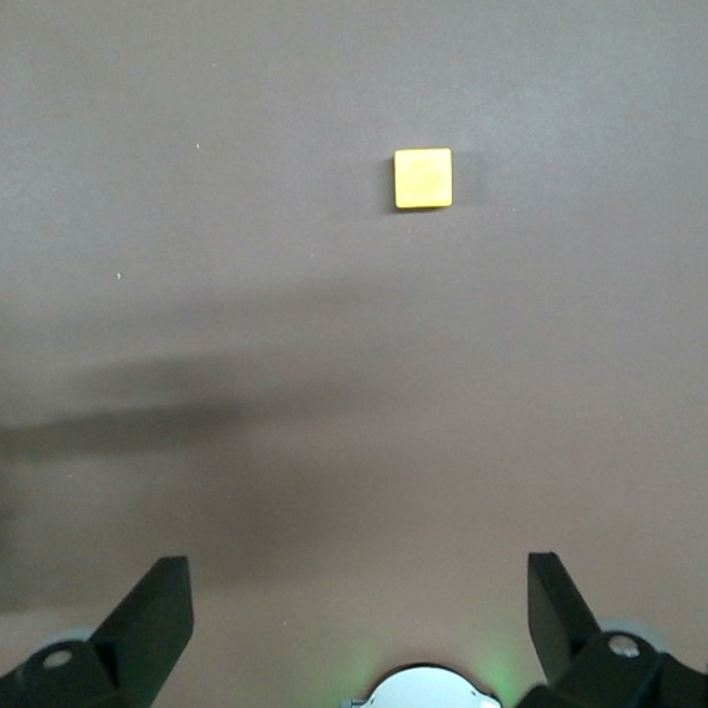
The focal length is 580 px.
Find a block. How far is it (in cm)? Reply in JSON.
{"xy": [422, 177], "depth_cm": 51.9}
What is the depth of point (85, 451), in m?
0.63
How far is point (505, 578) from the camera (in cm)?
67.1
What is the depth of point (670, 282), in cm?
58.1
